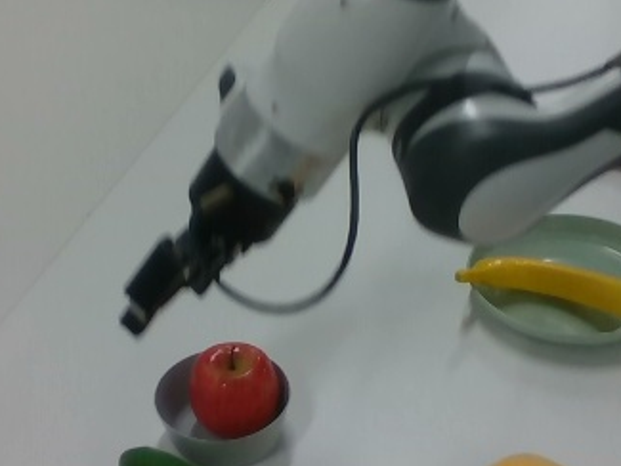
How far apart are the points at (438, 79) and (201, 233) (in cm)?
20.2
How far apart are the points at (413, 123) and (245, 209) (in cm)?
13.5
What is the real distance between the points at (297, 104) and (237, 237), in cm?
12.0
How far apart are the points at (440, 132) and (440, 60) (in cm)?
6.1
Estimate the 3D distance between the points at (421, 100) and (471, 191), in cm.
7.7
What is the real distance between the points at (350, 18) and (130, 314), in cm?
28.9
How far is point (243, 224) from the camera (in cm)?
82.5
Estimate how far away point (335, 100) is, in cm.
74.7
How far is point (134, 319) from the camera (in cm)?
87.4
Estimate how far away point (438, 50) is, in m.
0.770
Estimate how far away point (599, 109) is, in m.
0.717
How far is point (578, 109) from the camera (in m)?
0.721
